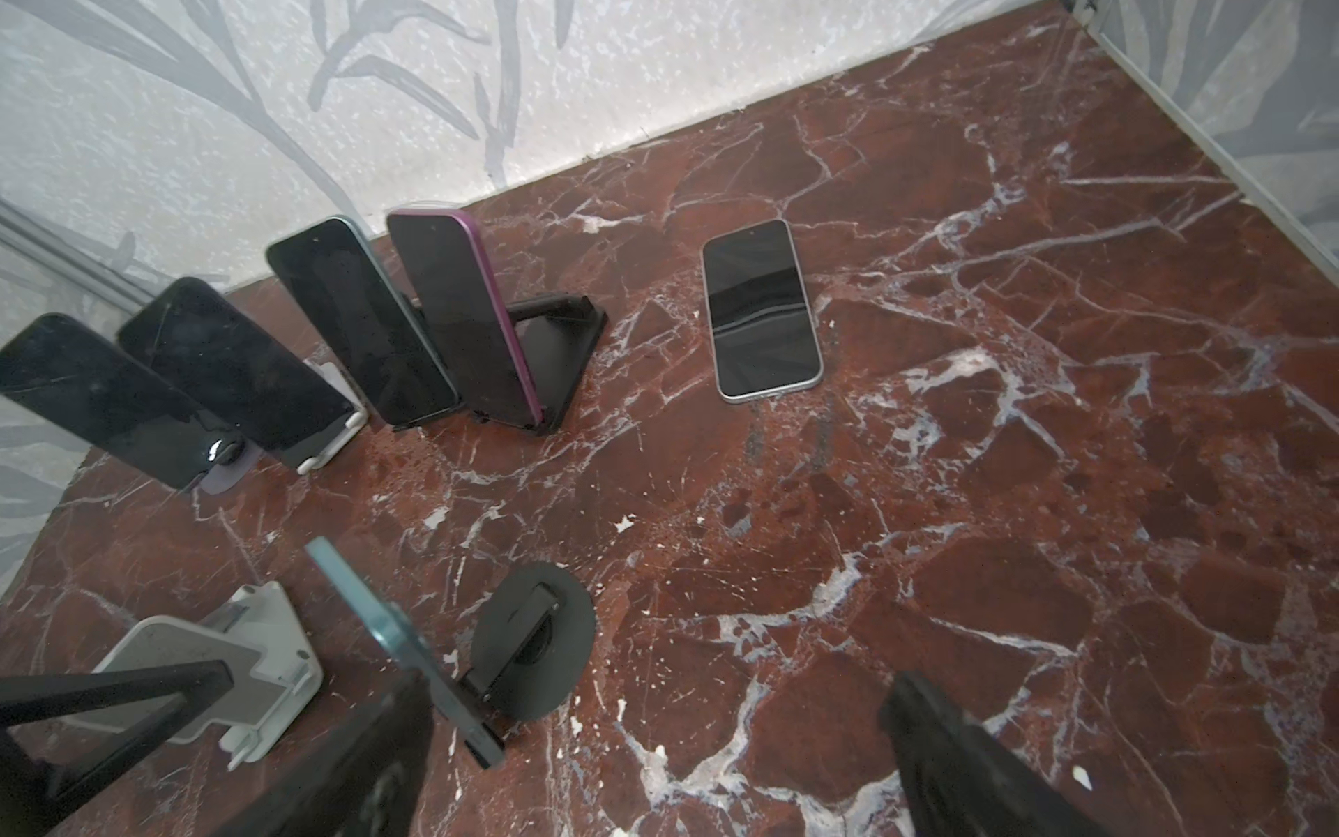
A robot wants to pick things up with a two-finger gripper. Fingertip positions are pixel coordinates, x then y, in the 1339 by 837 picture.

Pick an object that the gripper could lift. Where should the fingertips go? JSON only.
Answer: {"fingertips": [[699, 322], [818, 292]]}

